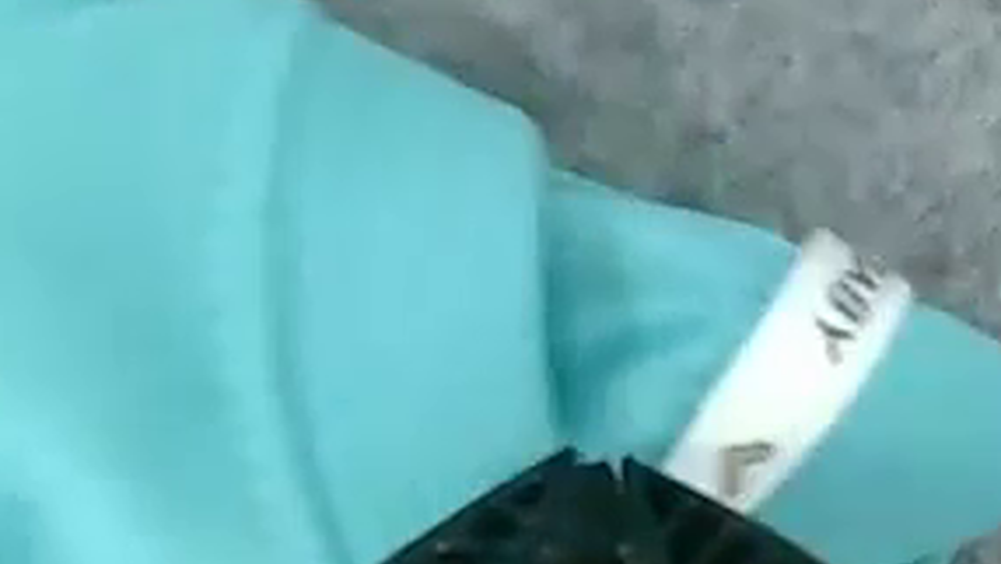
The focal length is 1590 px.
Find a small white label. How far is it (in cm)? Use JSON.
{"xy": [799, 366], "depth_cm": 13.3}
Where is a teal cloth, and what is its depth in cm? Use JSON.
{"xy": [12, 383], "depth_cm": 12.8}
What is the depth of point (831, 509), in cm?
13.8
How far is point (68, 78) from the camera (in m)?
0.124
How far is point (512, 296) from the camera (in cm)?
12.9
